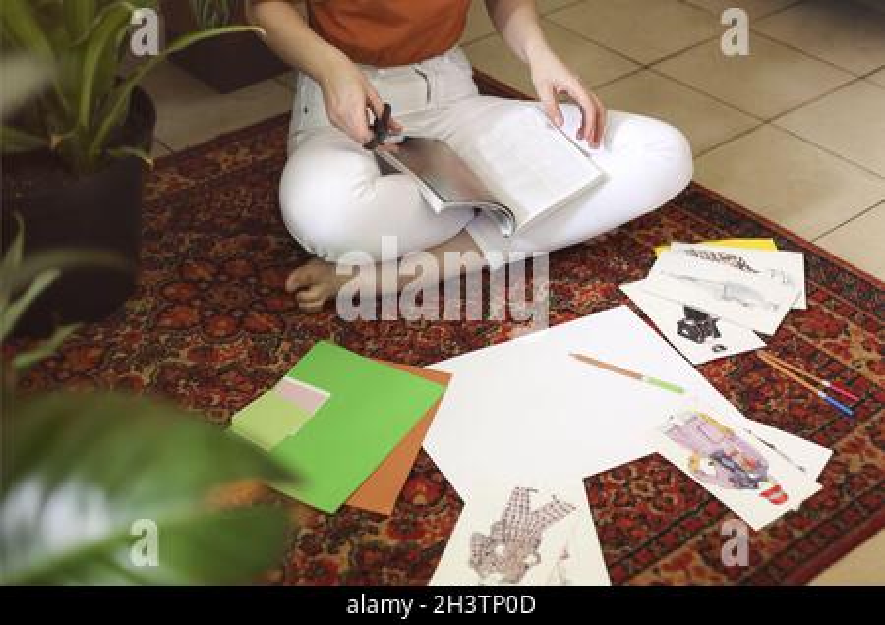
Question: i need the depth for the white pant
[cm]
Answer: 266 cm

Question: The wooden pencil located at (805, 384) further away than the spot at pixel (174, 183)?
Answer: no

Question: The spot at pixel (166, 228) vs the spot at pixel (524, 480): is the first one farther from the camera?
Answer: yes

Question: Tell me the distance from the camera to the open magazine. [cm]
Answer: 257 cm

